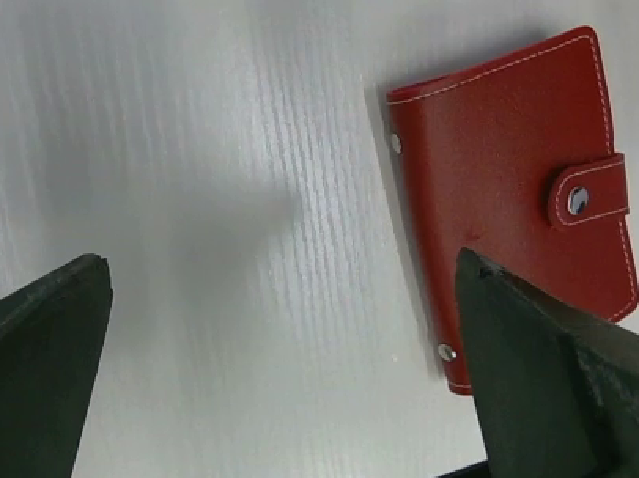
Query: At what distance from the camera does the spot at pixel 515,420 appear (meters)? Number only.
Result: 0.115
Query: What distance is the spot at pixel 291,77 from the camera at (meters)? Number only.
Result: 0.178
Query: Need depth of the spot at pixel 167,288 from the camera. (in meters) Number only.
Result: 0.176
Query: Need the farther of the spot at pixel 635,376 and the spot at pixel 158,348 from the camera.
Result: spot at pixel 158,348
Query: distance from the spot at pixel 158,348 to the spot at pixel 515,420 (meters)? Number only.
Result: 0.104
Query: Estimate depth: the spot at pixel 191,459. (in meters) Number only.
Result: 0.191
